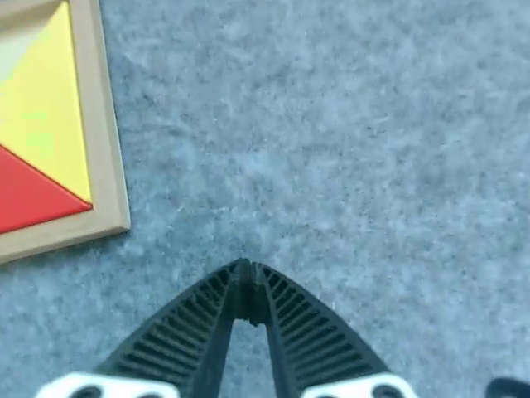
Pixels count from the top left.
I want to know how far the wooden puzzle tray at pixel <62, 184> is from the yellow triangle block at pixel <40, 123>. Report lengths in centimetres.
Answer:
Roughly 2.9 centimeters.
